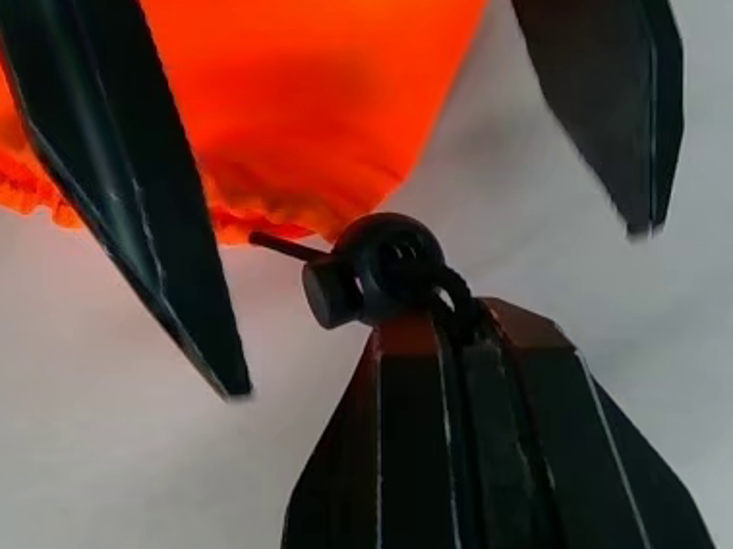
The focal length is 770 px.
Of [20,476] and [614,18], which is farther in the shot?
[20,476]

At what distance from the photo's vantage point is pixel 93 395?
0.642ft

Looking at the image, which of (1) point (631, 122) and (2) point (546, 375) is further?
(1) point (631, 122)

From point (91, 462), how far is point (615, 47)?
15.5 centimetres

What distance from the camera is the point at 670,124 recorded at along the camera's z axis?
0.387 feet

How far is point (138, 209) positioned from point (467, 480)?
52 millimetres

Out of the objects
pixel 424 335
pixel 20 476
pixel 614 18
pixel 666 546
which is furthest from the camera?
pixel 20 476

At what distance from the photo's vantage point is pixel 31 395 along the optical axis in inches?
7.67

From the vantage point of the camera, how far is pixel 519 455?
0.067m

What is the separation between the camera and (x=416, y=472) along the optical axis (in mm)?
64

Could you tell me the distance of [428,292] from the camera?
99mm

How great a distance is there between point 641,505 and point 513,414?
0.044 feet

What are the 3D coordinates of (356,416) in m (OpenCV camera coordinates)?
(-0.001, 0.013, 0.071)

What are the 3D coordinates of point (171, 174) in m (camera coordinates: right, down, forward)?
(-0.024, -0.012, 0.096)

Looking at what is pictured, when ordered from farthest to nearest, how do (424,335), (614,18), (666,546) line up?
1. (614,18)
2. (424,335)
3. (666,546)

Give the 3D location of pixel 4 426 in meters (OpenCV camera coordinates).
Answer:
(-0.091, 0.038, 0.193)

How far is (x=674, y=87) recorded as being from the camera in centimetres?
11.7

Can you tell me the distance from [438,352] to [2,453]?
15.3 cm

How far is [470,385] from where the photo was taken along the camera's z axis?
0.074 metres

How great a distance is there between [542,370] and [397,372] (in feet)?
0.046

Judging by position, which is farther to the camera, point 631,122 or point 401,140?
point 401,140

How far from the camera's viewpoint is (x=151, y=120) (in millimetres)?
95
